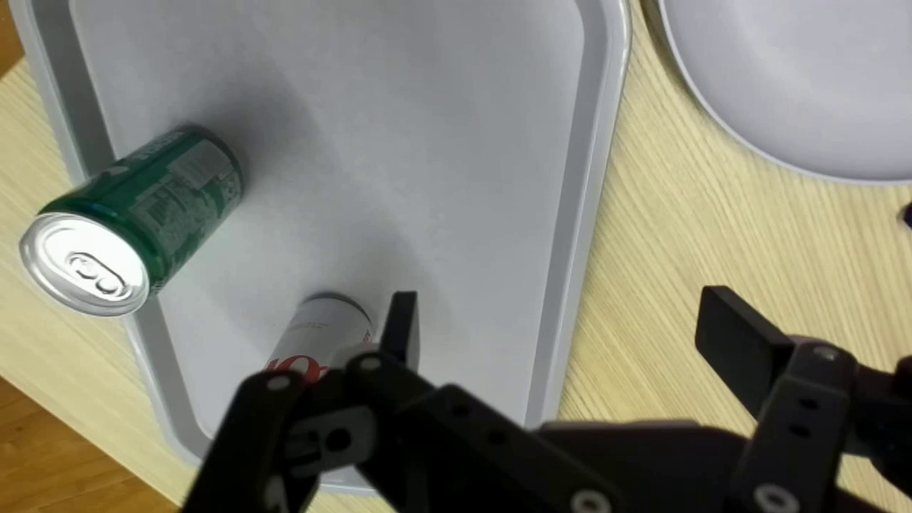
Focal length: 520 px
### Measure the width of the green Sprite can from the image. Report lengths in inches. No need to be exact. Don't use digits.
Two inches

